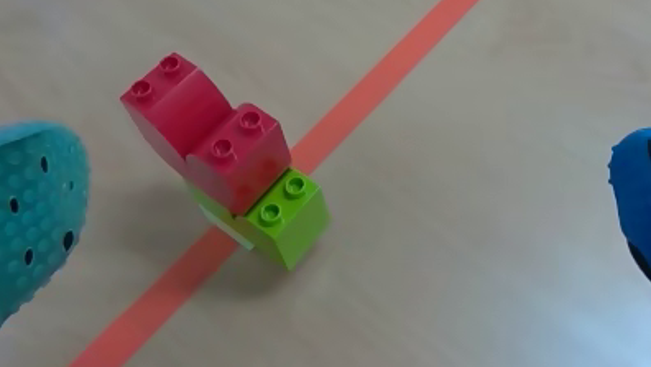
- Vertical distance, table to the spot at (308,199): 0.057m
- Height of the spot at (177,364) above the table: 0.000m
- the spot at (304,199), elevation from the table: 0.058m
